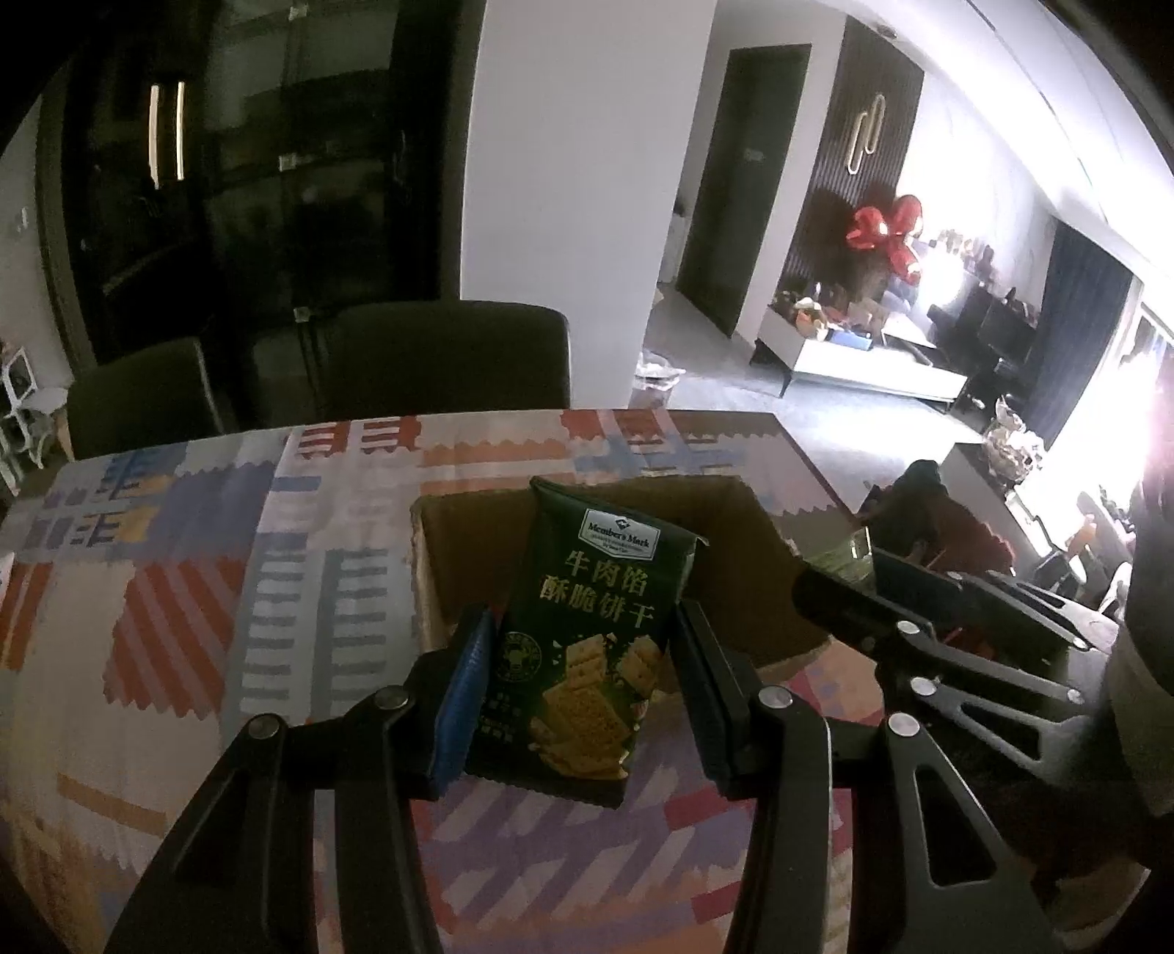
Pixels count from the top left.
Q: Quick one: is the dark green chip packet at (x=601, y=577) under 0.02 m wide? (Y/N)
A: N.
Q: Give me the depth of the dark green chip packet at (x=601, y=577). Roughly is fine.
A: 12 cm.
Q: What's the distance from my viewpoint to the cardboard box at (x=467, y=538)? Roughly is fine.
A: 30 cm.
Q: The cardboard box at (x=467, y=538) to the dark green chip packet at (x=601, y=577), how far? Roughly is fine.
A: 20 cm.
